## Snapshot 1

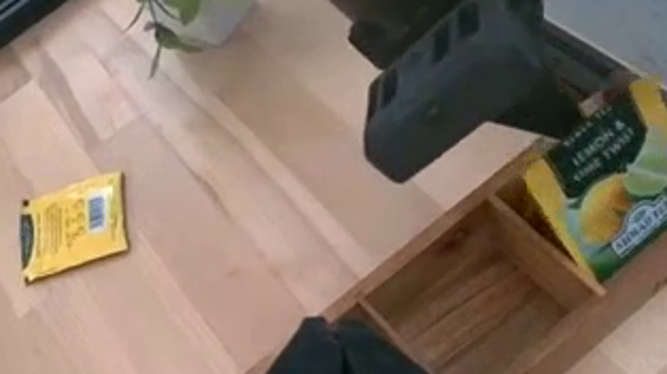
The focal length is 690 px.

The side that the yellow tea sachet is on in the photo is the left.
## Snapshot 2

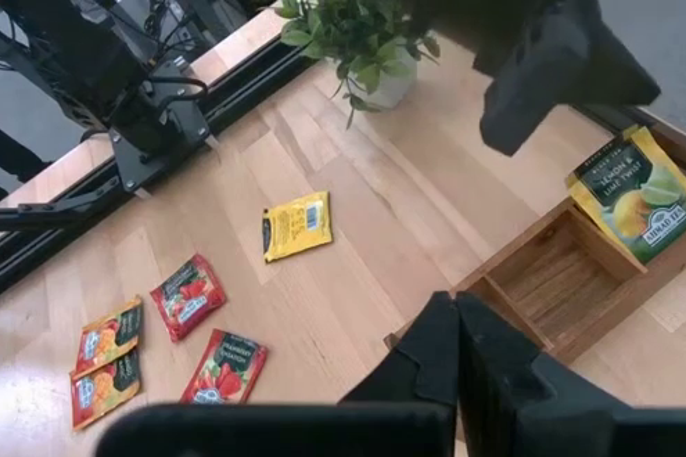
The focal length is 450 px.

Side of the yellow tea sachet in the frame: right.
